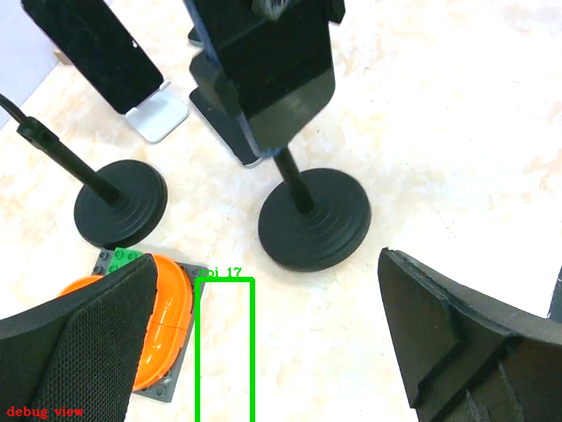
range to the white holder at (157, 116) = 48.5 centimetres.
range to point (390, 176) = 40.1 centimetres.
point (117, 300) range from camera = 10.5 centimetres.
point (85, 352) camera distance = 8.6 centimetres.
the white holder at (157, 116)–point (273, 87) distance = 33.2 centimetres.
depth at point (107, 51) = 41.2 centimetres.
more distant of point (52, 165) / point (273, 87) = Point (52, 165).
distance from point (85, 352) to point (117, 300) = 2.0 centimetres.
